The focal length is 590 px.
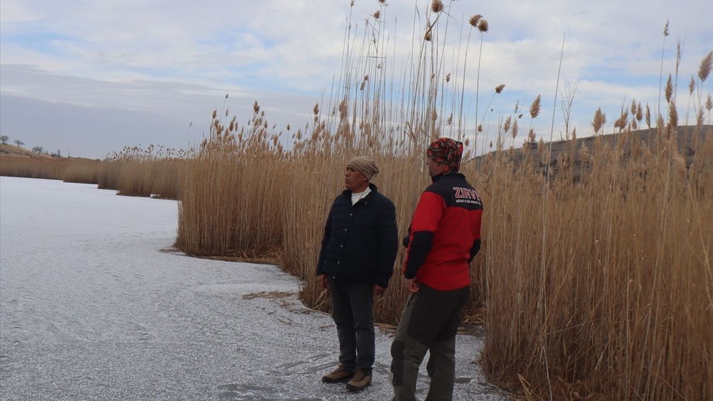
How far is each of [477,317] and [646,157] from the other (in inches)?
84.9

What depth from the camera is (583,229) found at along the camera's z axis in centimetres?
300

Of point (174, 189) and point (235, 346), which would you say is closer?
point (235, 346)

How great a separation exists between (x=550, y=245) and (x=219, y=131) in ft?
17.5

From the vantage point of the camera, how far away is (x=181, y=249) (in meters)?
7.50

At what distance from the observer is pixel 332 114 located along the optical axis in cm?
538

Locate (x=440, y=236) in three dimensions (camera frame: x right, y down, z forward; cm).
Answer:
(35, 15, 246)

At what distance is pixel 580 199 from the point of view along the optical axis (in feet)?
10.1

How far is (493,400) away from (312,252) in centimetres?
229

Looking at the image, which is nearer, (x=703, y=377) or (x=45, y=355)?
(x=703, y=377)

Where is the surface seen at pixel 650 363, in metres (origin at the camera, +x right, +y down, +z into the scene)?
(1.18, 0.65, 2.35)

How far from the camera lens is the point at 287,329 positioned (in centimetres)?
411

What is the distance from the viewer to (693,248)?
7.54 ft

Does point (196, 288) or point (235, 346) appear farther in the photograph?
point (196, 288)

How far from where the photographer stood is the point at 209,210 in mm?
7113

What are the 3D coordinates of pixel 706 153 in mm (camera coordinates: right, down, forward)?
(1311, -174, 2197)

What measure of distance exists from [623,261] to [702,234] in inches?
16.9

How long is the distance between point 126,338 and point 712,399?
3109mm

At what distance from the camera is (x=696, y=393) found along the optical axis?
2.22 metres

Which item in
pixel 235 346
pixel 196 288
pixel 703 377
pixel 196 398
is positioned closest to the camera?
pixel 703 377

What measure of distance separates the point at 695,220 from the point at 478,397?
4.37 feet

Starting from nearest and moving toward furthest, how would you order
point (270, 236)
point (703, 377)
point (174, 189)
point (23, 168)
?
point (703, 377)
point (270, 236)
point (174, 189)
point (23, 168)

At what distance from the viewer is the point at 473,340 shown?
4.07 meters
